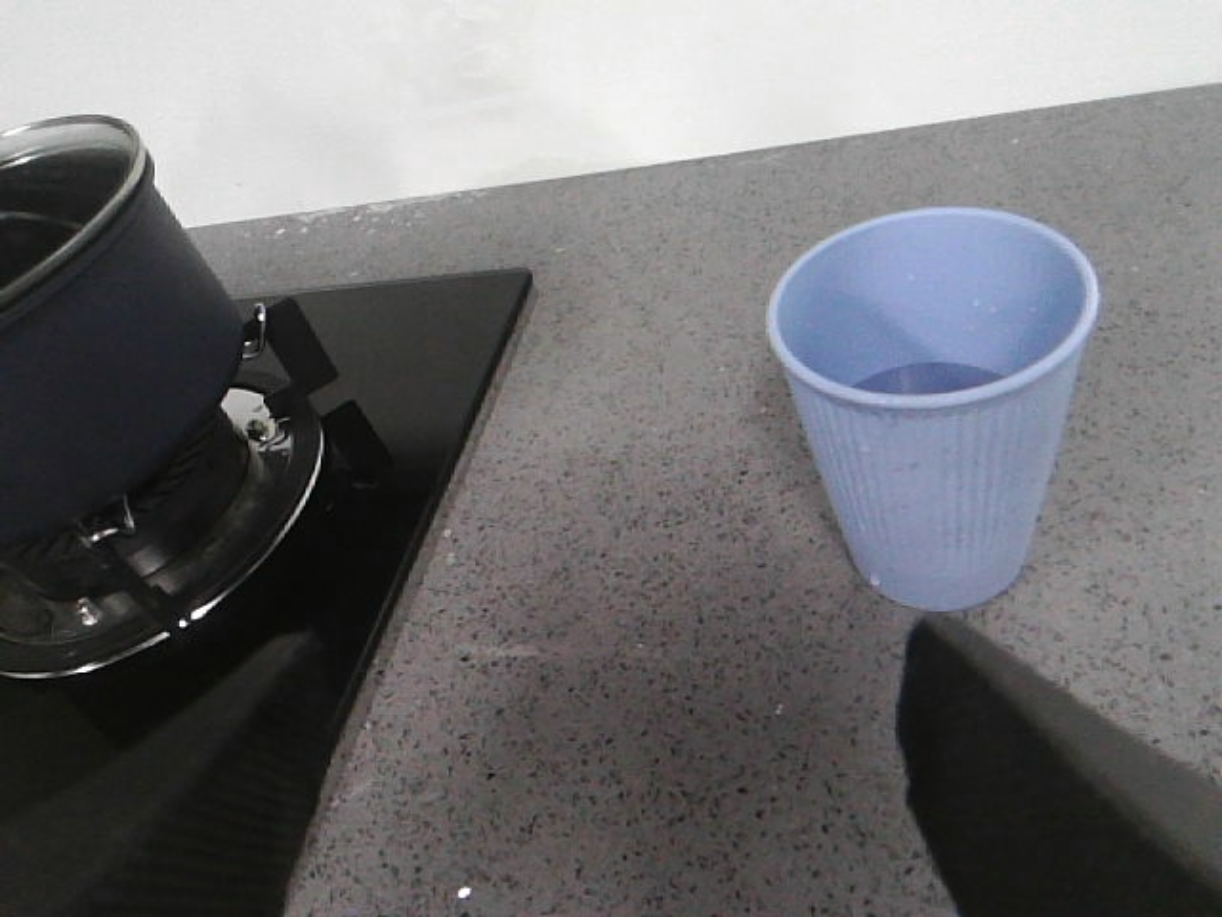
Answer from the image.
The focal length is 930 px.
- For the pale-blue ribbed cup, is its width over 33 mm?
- Yes
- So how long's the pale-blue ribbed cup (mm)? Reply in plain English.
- That's around 115 mm.
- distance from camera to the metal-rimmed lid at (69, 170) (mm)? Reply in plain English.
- The depth is 365 mm.
